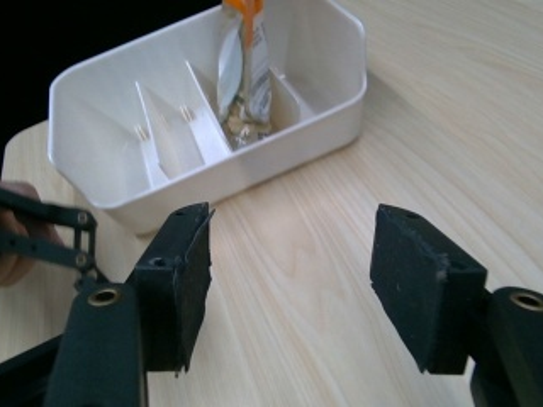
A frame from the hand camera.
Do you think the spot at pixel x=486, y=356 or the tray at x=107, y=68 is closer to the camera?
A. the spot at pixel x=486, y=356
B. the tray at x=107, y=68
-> A
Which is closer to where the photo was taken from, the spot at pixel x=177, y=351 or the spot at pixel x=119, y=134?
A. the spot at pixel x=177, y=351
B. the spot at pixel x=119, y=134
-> A
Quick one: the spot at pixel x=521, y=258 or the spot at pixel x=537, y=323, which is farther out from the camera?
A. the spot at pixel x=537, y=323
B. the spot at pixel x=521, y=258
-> B
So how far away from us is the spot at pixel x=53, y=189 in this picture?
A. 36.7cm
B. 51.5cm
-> A
